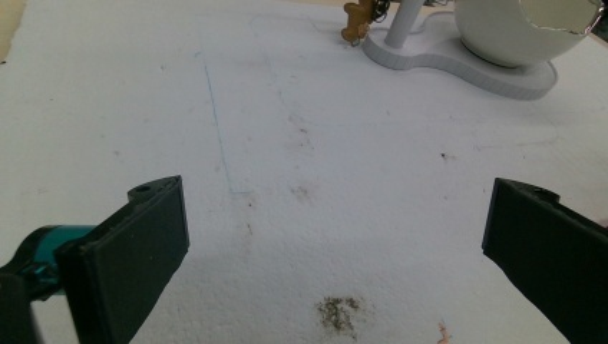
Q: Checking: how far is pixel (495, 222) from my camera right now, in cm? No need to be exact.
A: 9 cm
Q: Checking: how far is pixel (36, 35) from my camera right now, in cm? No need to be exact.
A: 23 cm
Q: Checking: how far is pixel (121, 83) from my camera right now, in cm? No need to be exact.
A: 22 cm
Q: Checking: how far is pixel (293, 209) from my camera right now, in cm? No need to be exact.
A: 19 cm
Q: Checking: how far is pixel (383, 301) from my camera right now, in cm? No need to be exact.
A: 16 cm
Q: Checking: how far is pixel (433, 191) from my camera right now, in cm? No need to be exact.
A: 22 cm
